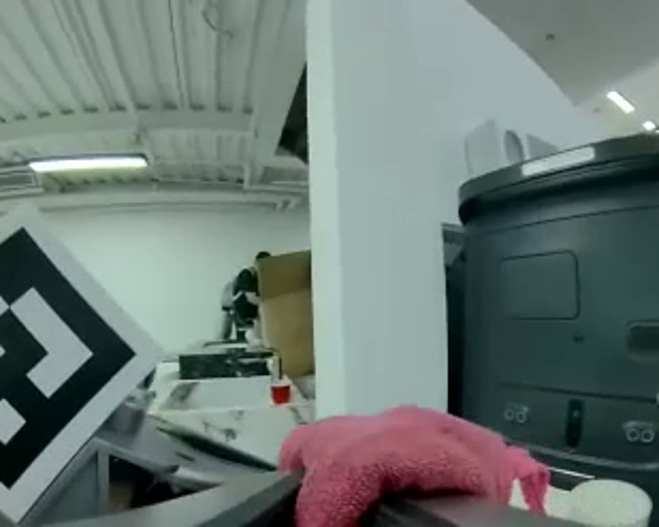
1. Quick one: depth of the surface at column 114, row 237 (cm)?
358.0 cm
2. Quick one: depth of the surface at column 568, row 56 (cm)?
390.2 cm
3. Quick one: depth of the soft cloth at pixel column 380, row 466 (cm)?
7.8 cm
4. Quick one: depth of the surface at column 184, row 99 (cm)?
252.1 cm
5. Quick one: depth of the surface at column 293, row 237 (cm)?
409.5 cm
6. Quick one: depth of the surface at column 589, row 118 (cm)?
433.0 cm
